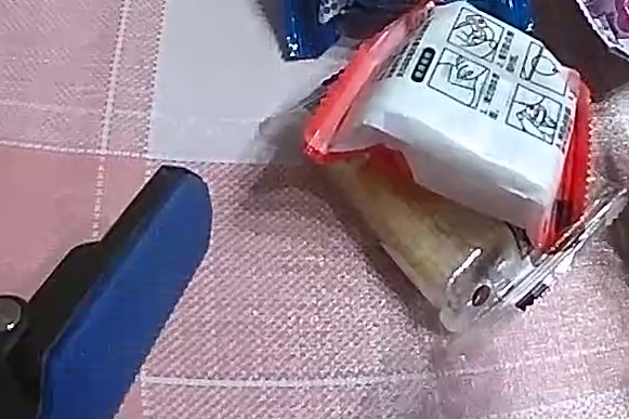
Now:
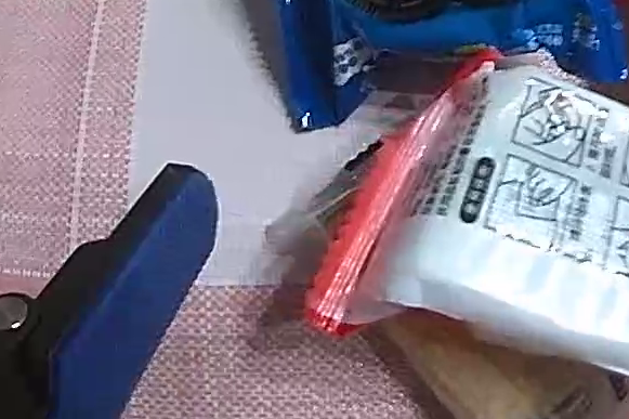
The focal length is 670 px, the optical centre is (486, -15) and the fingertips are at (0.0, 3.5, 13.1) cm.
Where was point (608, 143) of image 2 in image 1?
[513, 53]
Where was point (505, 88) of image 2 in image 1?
[443, 12]
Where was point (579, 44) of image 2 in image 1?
[496, 0]
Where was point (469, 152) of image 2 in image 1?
[418, 43]
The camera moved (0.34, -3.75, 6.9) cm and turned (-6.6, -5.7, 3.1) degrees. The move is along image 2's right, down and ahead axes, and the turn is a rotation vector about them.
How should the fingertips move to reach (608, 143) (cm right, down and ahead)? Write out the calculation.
Same point in image 1: (513, 53)
Lens distortion: small
Corrected for the turn = (513, 53) rotated by (6.6, 5.7, -3.1) degrees = (582, -28)
Parallax in y = -28 - 143 = -171 px
Pixels from centre = -28 - (-15) = -13 px
Depth = (focal length · move down - pixels from centre · move ahead) / parallax = (670 · (-3.75) - (-13) · 6.9) / (-171) = (-2512.5 - (-89.7)) / (-171) = -2422.8 / (-171) = 14.2 cm
Right of the camera ≈ 2.7 cm
Down from the camera ≈ 3.5 cm
Offset = (right, down, depth) - fingertips = (2.7, 3.5, 14.2) - (0.0, 3.5, 13.1) = (2.7, 0.0, 1.1) cm
If I closed now, would that point be between the fingertips? maybe
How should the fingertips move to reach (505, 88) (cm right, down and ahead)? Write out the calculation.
Same point in image 1: (443, 12)
Lens distortion: small
Corrected for the turn = (443, 12) rotated by (6.6, 5.7, -3.1) degrees = (509, -65)
Parallax in y = -65 - 88 = -153 px
Pixels from centre = -65 - (-15) = -50 px
Depth = (focal length · move down - pixels from centre · move ahead) / parallax = (670 · (-3.75) - (-50) · 6.9) / (-153) = (-2512.5 - (-345)) / (-153) = -2167.5 / (-153) = 14.2 cm
Right of the camera = (x - centre x) · depth / focal length = (505 - 486) · 14.2 / 670 = 0.4 cm
Down from the camera = (y - centre y) · depth / focal length = (88 - (-15)) · 14.2 / 670 = 2.2 cm
Offset = (right, down, depth) - fingertips = (0.4, 2.2, 14.2) - (0.0, 3.5, 13.1) = (0.4, -1.3, 1.1) cm
If I closed now, would that point be between the fingertips? maybe
